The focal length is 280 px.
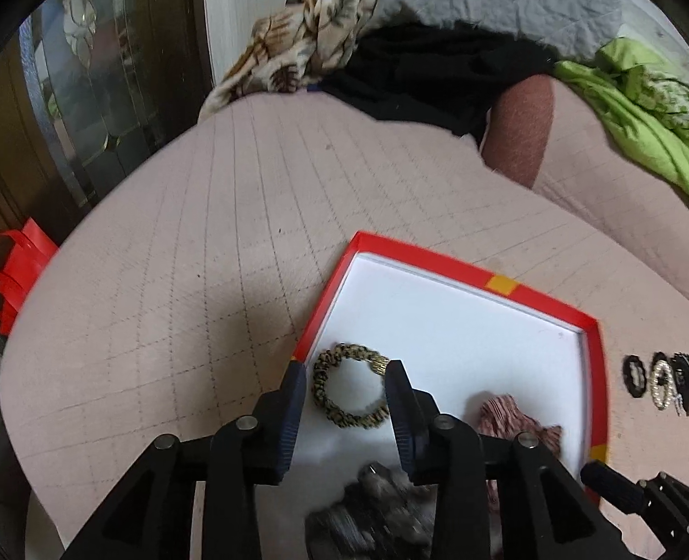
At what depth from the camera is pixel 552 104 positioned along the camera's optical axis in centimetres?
32.1

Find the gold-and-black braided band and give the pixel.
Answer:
(349, 386)

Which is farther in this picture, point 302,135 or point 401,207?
point 302,135

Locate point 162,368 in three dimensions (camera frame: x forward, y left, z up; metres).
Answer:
(0.182, 0.145, -0.067)

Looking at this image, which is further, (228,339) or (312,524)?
(228,339)

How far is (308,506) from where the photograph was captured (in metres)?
0.130

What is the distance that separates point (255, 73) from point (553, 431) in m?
0.729

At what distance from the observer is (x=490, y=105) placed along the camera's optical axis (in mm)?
403

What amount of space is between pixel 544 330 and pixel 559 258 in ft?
0.454

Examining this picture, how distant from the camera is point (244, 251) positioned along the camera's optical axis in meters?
0.259

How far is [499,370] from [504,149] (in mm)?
406

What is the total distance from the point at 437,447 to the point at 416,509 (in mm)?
64

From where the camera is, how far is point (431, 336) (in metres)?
0.209

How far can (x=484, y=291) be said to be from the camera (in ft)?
0.764

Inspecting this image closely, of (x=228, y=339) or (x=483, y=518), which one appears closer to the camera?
(x=483, y=518)

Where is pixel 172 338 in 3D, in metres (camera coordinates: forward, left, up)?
(0.199, 0.142, -0.046)

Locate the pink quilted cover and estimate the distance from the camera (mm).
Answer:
(211,218), 288 mm

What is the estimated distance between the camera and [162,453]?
2.31 inches

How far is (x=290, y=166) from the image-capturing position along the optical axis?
347 millimetres
